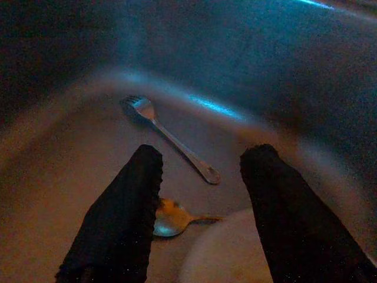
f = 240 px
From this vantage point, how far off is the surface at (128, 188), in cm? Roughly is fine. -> 7 centimeters
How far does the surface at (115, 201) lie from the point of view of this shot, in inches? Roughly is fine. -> 3 inches
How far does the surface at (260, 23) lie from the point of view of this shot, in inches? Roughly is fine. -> 10 inches
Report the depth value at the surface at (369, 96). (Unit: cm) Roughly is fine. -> 25 centimeters
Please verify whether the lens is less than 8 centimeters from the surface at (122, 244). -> Yes
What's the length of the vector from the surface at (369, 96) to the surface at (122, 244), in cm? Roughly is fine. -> 29 centimeters
